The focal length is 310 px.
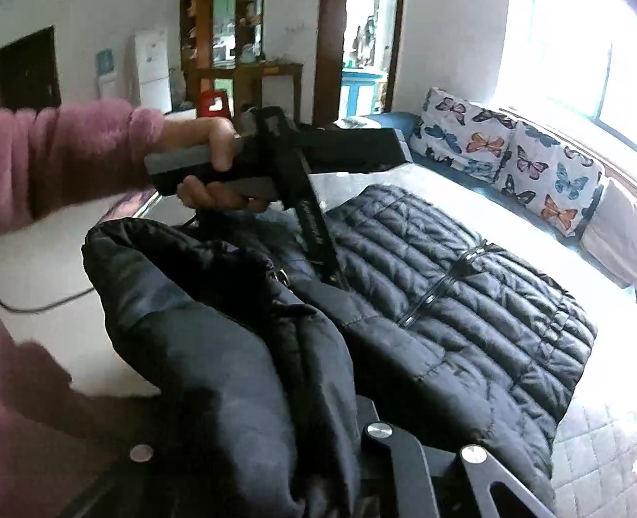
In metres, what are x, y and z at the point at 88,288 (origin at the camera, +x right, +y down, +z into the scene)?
(-0.249, 0.028, 0.267)

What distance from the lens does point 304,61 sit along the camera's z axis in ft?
6.345

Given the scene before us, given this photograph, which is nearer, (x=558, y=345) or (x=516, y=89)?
(x=558, y=345)

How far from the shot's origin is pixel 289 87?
2132 millimetres

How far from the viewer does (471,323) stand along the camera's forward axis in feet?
0.863

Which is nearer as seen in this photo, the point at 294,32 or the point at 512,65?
the point at 512,65

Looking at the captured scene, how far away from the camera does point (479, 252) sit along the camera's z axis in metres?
0.354

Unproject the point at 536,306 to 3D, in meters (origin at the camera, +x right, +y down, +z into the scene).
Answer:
(0.249, 0.049, 0.285)

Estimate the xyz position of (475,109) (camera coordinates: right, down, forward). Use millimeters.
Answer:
(780, -750, 1261)

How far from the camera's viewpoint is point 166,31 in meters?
2.298

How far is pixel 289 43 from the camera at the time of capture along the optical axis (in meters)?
1.913

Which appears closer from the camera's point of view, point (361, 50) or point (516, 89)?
point (516, 89)

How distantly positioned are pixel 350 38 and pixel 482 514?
304.2 cm

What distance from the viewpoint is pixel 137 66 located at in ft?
7.619

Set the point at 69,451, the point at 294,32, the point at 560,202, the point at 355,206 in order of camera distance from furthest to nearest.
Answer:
the point at 294,32 > the point at 560,202 > the point at 355,206 > the point at 69,451

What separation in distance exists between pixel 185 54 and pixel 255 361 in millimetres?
3584

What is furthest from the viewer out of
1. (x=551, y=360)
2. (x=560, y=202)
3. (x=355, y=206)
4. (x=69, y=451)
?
(x=560, y=202)

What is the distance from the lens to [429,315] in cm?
27.4

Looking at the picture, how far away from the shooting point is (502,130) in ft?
3.956

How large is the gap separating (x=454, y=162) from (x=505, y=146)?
0.931ft

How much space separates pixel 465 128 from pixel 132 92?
10.536 feet

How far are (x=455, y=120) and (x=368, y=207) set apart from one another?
1.301 m

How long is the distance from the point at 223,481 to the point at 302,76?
2427 mm
